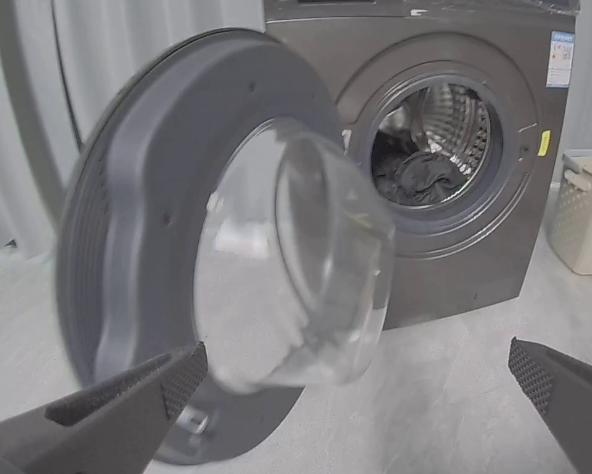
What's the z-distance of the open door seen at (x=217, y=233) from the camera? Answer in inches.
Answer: about 9.1 inches
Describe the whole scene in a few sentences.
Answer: A dark grey front-loading washing machine stands on a pale floor with its round door swung open toward the camera and dark fabric inside the drum. Light-coloured curtain-like material hangs behind it on the left, and part of a cream basket is visible on the right. Two dark gripper fingers reach in from the lower corners.
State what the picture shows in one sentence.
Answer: The picture shows a grey front-loading washing machine with its door open and dark laundry inside, seen from between two gripper fingers.
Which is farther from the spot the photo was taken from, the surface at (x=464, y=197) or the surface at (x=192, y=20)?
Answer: the surface at (x=192, y=20)
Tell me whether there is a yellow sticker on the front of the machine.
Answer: Yes, there is a small yellow sticker on the front of the machine.
